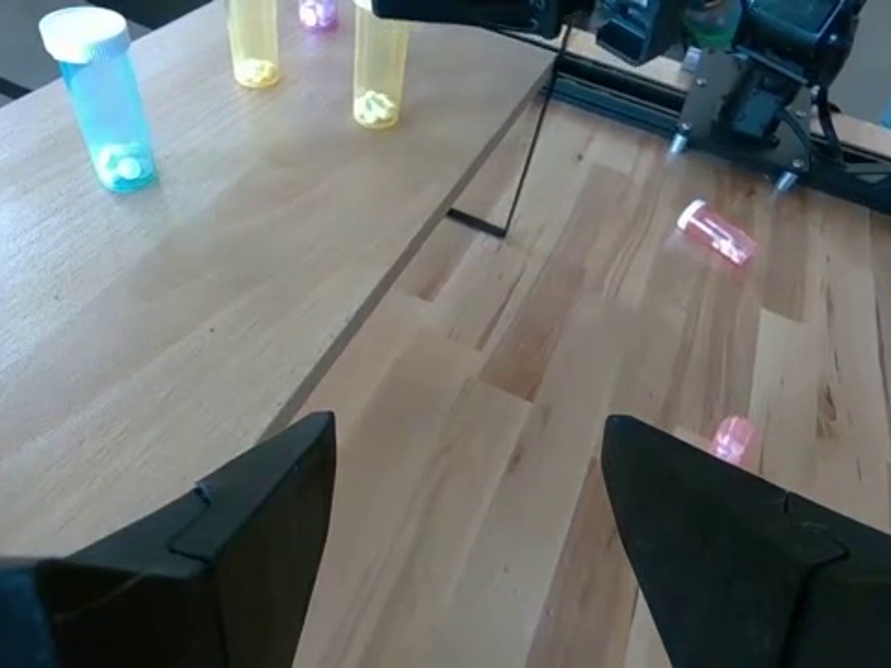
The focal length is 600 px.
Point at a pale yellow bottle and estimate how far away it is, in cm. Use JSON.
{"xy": [379, 52], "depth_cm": 26.1}
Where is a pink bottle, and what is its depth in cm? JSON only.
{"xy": [706, 225], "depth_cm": 49.4}
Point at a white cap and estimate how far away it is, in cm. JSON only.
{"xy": [82, 30], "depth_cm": 19.7}
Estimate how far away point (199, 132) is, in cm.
27.0
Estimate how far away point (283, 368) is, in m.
0.193
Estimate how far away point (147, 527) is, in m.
0.064
